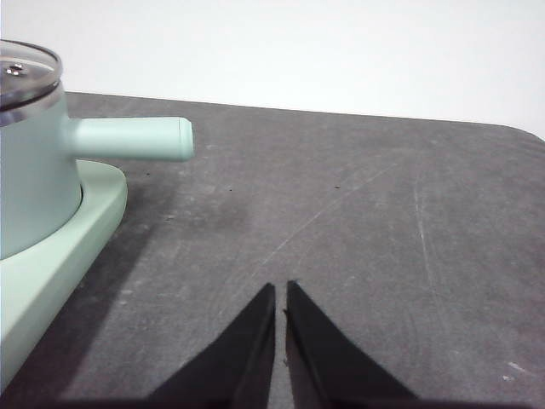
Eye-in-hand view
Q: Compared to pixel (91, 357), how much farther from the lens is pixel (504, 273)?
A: ~10.1 cm
